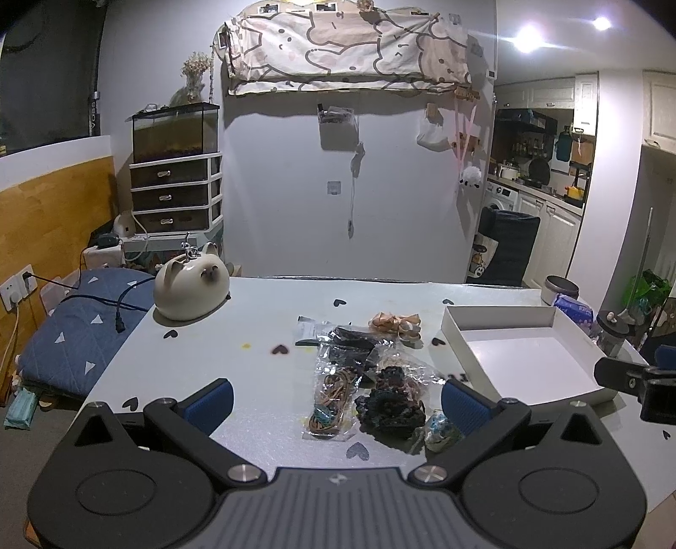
Prompt: Work out how far the spot at pixel column 557, row 225 is from the spot at pixel column 135, row 318. I need it in centimetres. Return JSON.
Response: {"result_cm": 265.4}

Prompt: What's the range from the camera to the spot at pixel column 234, row 240 (centimetres)? Return JSON.
Response: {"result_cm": 133.5}

Prompt: If you measured straight from the spot at pixel column 491, row 184 to the spot at pixel column 447, row 121 with a ruler, what would you get (centimetres)? Return JSON.
Response: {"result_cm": 220.4}

Prompt: Compare the spot at pixel column 80, row 272 with the spot at pixel column 388, row 341: which one is closer to the camera? Return JSON.
Response: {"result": "spot at pixel column 388, row 341"}

Prompt: farther from camera: the spot at pixel column 135, row 318 than the spot at pixel column 447, row 121? Return JSON.
Response: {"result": false}

Prompt: please estimate depth for the spot at pixel column 557, row 225
I need it in centimetres. Return JSON.
Response: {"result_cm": 195.3}

Prompt: Roughly how far is the spot at pixel column 388, row 341 from the spot at pixel column 80, row 272 in the actual scene (centimetres)? Return JSON.
Response: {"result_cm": 110.0}

Prompt: How far does the camera sit from the spot at pixel column 491, row 184 (centimetres)? Return JSON.
Response: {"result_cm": 287.1}

